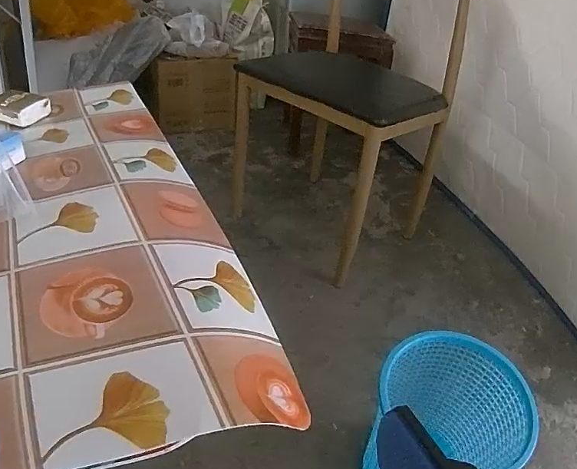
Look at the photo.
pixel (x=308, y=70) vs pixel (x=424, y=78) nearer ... pixel (x=308, y=70)
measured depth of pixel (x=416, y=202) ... 1.233 m
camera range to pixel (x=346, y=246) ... 1.024 m
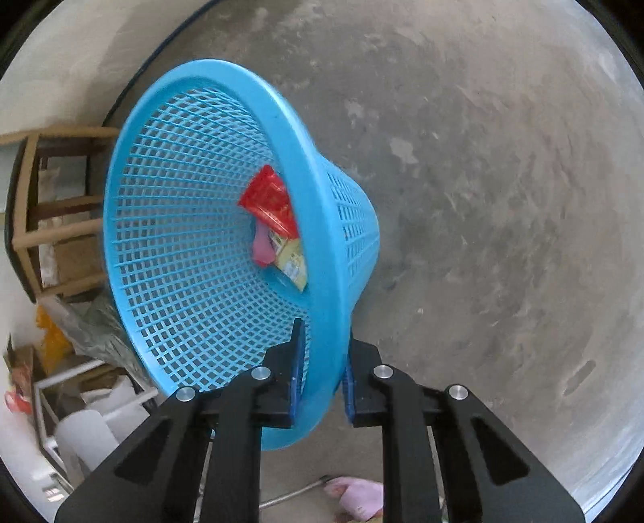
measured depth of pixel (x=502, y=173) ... 0.183 m
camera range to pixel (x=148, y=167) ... 0.162 m
